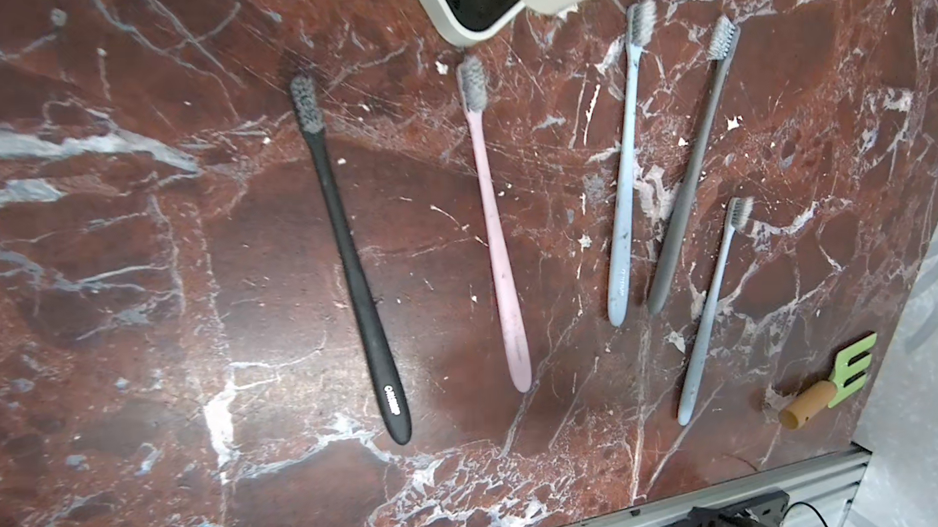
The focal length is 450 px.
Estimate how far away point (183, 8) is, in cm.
16.9
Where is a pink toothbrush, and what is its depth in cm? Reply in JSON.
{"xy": [471, 75], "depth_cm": 21.3}
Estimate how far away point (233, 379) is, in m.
0.217
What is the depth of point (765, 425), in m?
0.481
